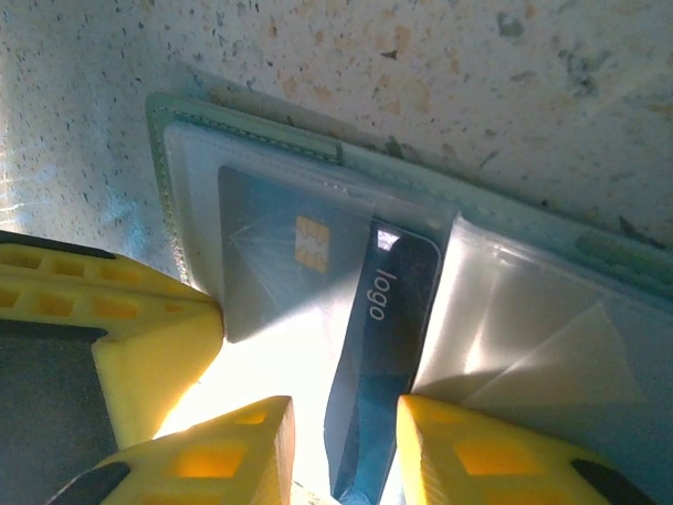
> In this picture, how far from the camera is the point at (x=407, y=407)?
Roughly 83 mm
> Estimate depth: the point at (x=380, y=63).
Roughly 75 mm
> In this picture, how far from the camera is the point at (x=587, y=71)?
Roughly 56 mm
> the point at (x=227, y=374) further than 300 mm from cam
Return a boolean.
False
